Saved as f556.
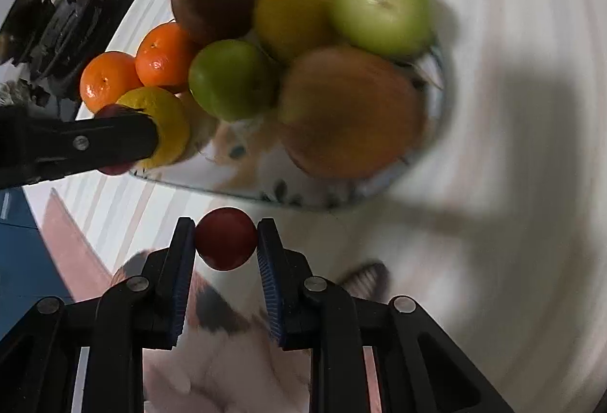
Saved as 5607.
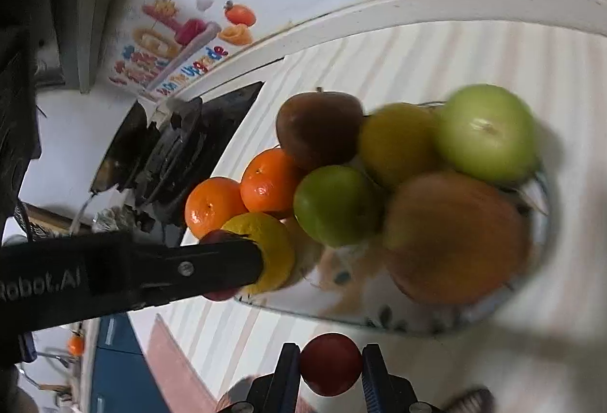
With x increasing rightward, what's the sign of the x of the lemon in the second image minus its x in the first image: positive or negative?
Positive.
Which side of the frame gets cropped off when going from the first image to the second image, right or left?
Right.
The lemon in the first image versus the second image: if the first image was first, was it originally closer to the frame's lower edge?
No.
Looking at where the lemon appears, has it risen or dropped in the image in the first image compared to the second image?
Risen.
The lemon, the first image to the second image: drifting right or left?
Right.
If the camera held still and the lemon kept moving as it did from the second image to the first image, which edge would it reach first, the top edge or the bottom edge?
The top edge.
